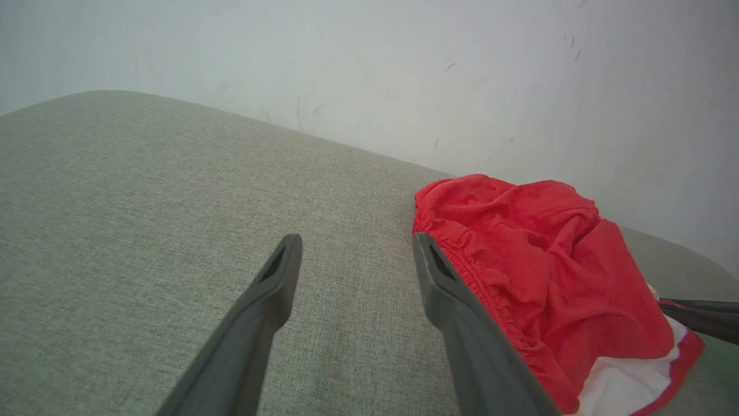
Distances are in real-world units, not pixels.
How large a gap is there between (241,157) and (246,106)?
31.1 centimetres

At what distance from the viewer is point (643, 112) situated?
46.0cm

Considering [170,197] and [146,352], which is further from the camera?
[170,197]

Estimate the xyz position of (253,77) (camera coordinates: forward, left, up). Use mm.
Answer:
(506, 209, 263)

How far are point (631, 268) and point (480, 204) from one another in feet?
0.43

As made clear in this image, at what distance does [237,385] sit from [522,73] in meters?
0.56

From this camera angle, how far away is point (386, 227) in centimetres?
25.5

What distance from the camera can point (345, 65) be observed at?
47.6 cm

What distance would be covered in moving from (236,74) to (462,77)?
1.308ft

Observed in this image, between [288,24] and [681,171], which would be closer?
[288,24]

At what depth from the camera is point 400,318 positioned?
0.19 meters

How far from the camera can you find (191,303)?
0.537ft

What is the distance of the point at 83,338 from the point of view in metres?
0.14

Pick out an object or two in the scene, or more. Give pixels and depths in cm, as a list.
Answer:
- bare white painted wall (405, 70): 47.0 cm

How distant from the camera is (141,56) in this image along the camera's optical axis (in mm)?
504

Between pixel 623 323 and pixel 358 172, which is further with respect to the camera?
pixel 358 172

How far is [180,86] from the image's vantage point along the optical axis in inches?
20.91

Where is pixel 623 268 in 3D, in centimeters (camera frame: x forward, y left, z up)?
(22.4, -20.9, -3.8)
